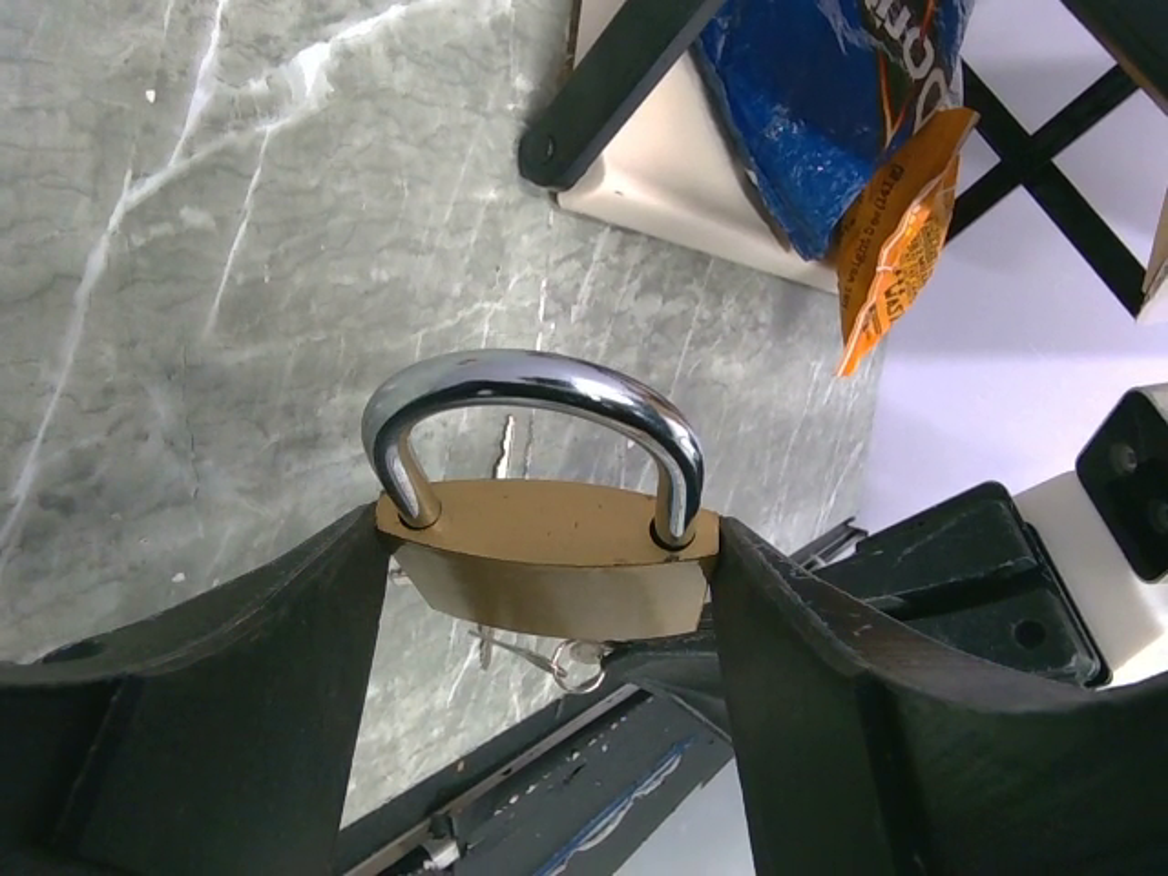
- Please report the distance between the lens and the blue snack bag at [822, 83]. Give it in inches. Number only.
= 13.0
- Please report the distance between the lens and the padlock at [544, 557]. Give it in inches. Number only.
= 5.0
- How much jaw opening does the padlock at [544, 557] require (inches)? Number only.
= 2.2
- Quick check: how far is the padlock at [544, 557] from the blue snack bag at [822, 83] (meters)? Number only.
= 0.302
